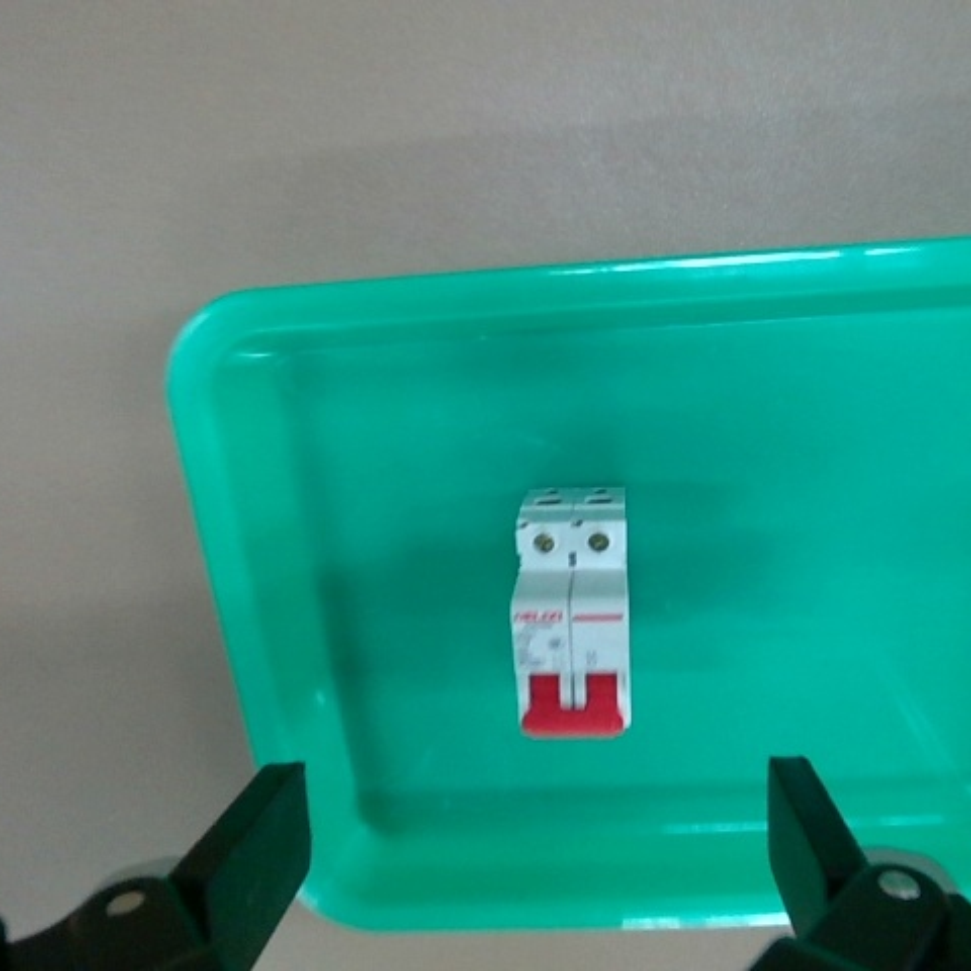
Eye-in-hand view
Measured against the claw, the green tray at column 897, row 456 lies right.
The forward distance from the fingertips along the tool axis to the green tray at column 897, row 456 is 121 mm.
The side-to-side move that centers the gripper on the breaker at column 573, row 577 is 7 mm to the right.
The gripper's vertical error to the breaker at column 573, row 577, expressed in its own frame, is 22 mm up.
